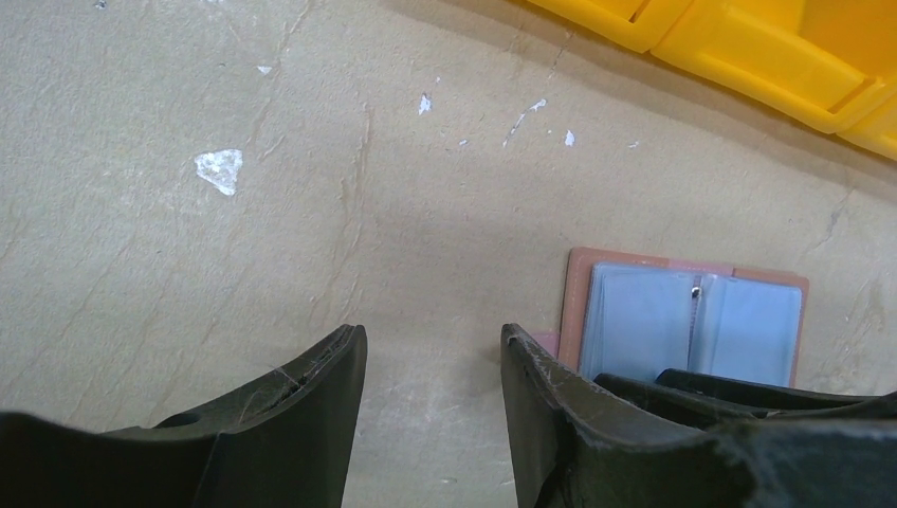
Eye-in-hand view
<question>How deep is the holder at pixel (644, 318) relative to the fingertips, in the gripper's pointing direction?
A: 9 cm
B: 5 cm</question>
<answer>B</answer>
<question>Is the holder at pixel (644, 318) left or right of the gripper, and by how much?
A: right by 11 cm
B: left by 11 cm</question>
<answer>A</answer>
